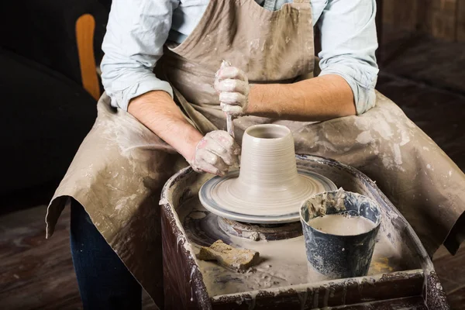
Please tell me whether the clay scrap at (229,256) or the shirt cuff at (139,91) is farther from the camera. The shirt cuff.
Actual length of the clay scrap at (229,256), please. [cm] I'd say 10.5 cm.
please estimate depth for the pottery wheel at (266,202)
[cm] Looks like 184.1 cm.
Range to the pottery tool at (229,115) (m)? Looks like 1.896 m.
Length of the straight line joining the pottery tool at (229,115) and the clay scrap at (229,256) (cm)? Approximately 29.9 cm.
